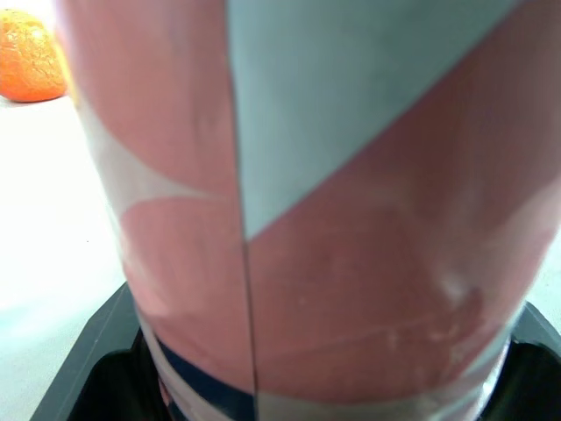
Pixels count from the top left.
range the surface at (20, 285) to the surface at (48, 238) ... 3 cm.
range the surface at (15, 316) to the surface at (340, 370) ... 11 cm.
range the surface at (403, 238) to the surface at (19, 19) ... 36 cm.
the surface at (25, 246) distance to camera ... 14 cm.
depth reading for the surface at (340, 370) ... 6 cm.
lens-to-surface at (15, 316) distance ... 11 cm.
